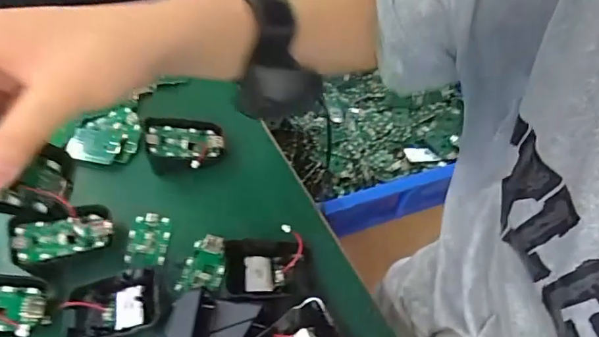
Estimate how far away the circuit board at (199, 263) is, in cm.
36.7
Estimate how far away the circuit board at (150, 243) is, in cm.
37.5
